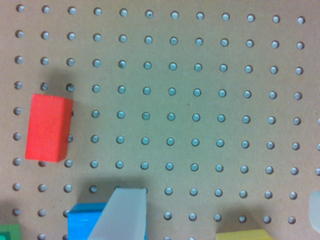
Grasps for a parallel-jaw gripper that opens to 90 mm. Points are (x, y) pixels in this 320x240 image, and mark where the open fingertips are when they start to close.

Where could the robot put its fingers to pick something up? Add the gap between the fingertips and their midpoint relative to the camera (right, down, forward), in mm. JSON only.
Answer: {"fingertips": [[25, 123], [80, 130]], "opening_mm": 52, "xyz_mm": [-103, 7, 295]}

